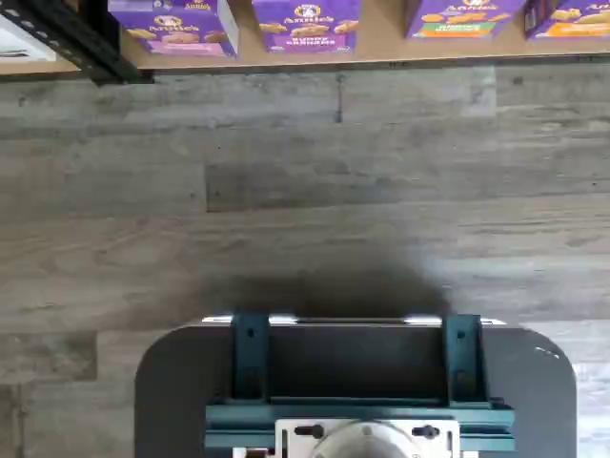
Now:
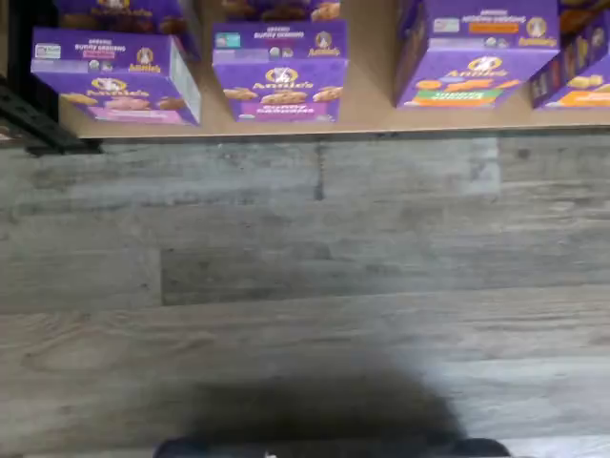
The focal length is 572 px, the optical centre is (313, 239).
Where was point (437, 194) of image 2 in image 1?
[440, 117]
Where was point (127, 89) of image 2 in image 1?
[181, 24]
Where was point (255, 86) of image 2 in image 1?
[286, 20]
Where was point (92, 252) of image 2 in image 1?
[148, 167]
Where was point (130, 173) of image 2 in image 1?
[177, 100]
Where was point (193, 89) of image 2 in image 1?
[233, 24]
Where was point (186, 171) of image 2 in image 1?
[224, 98]
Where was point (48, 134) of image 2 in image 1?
[112, 65]
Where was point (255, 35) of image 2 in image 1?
out of view
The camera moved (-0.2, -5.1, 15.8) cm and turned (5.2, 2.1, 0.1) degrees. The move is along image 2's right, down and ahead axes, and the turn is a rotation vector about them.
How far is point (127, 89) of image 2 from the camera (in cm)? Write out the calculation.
In image 1: (181, 24)
Lens distortion: small
With the camera's turn undone = (181, 24) rotated by (-5.2, -2.1, -0.1) degrees = (163, 80)
Parallax in x = 163 − 127 = 36 px
Pixels from centre = 163 − 313 = -150 px
Depth = (focal length × move right − pixels from centre × move ahead) ÷ parallax = (572 × (-0.2) − (-150) × 15.8) ÷ 36 = (-114.4 − (-2370)) ÷ 36 = 2255.6 ÷ 36 = 62.7 cm
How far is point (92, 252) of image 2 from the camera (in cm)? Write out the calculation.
In image 1: (148, 167)
Lens distortion: small
With the camera's turn undone = (148, 167) rotated by (-5.2, -2.1, -0.1) degrees = (126, 219)
Parallax in x = 126 − 92 = 34 px
Pixels from centre = 126 − 313 = -187 px
Depth = (focal length × move right − pixels from centre × move ahead) ÷ parallax = (572 × (-0.2) − (-187) × 15.8) ÷ 34 = (-114.4 − (-2954.6)) ÷ 34 = 2840.2 ÷ 34 = 83.5 cm
